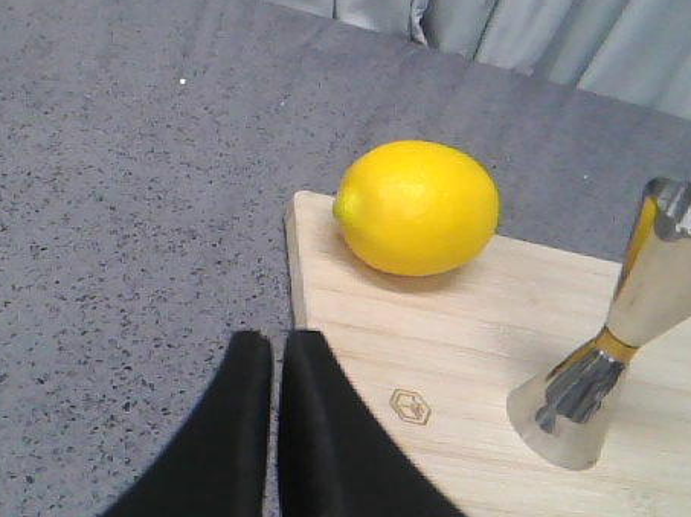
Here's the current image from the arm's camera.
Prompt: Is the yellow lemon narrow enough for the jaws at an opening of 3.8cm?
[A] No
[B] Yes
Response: A

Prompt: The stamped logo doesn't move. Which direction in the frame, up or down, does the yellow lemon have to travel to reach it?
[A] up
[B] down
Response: B

